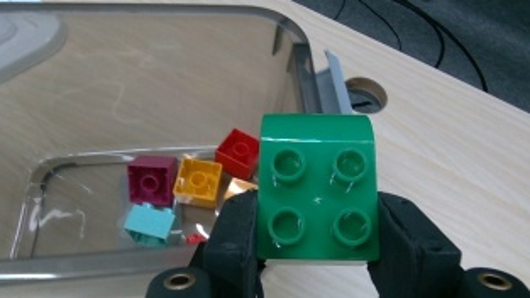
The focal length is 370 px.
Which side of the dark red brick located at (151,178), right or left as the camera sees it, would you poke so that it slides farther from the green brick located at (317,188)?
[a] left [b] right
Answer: b
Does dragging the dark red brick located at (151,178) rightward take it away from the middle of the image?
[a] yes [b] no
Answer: b
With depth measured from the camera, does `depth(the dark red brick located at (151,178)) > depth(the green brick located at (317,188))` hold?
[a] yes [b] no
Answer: a
